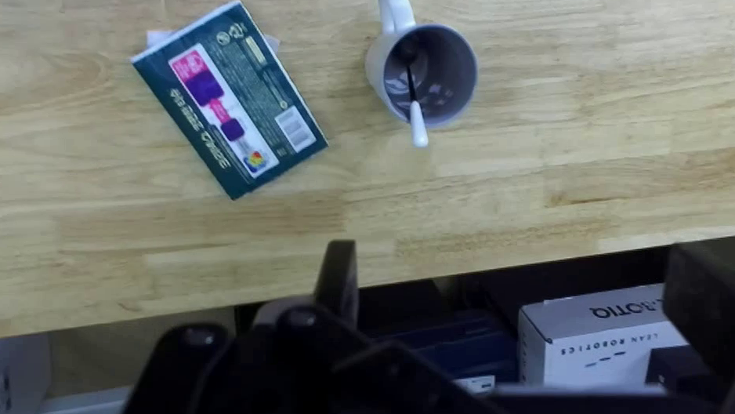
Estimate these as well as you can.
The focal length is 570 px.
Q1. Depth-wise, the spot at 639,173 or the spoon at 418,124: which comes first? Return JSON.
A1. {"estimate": "spoon at 418,124"}

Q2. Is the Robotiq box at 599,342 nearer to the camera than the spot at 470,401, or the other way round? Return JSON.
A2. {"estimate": "spot at 470,401"}

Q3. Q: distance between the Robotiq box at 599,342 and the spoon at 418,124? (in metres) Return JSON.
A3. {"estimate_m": 0.641}

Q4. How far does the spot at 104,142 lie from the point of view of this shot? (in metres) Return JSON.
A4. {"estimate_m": 0.565}

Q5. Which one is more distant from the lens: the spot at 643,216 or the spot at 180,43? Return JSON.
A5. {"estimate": "spot at 643,216"}

